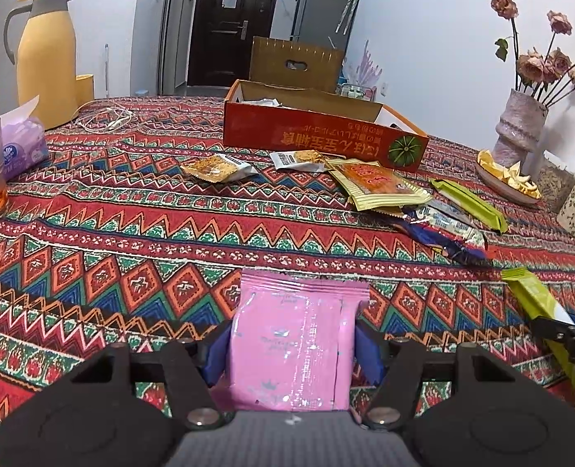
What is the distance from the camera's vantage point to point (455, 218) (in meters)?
0.315

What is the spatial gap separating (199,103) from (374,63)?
6.246 ft

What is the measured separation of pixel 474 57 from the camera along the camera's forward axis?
959mm

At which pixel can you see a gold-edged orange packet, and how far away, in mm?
[379,185], 348 mm

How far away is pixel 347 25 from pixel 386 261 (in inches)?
123.98

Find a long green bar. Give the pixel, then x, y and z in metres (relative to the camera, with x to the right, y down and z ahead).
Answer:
(471, 203), at (0.281, -0.050, 0.413)

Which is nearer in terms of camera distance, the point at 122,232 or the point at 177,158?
the point at 122,232

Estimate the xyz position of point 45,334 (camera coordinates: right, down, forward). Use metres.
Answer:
(-0.169, 0.067, 0.156)

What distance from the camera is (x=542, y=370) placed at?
190 mm

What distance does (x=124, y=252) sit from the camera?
9.33 inches

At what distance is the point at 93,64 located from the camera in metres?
2.109

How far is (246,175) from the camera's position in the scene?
1.207 ft

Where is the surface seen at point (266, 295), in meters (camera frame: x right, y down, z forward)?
(-0.010, 0.031, 0.150)

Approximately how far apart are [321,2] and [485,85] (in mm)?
2282

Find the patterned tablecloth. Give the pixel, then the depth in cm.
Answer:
[132, 231], 26.1 cm

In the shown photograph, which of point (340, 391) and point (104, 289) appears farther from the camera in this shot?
point (104, 289)

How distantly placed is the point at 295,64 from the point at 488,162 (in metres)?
0.953

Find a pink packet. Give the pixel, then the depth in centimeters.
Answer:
(295, 343), 13.0 centimeters

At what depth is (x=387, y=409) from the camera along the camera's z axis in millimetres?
59

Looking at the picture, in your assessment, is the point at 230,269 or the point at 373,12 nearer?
the point at 230,269

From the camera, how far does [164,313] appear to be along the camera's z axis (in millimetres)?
197
